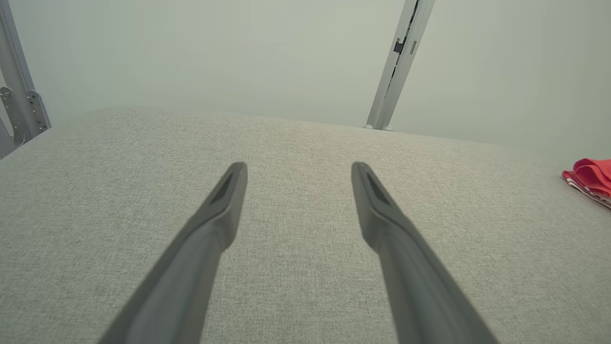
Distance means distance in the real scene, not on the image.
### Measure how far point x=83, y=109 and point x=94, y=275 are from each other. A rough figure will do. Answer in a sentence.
distance from point x=83, y=109 to point x=94, y=275 is roughly 748 millimeters

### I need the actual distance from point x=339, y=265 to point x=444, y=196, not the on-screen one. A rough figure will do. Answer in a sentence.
A string stretched from point x=339, y=265 to point x=444, y=196 would measure 183 millimeters.

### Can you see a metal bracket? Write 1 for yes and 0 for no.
1

